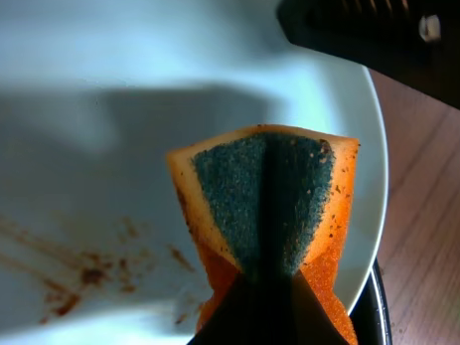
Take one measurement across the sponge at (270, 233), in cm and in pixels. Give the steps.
Real span ≈ 4.2 cm
Endpoints: (190, 232), (345, 234)
Apparent span = √((345 - 190)² + (234 - 232)²) = 155 px
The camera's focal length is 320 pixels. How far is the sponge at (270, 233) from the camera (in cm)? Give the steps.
Depth = focal length · real span / apparent span = 320 · 4.2 / 155 = 8.7 cm
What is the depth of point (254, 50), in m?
0.131
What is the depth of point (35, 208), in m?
0.111
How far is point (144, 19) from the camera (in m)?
0.118
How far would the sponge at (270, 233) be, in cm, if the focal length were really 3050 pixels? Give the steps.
Depth = focal length · real span / apparent span = 3050 · 4.2 / 155 = 82.6 cm
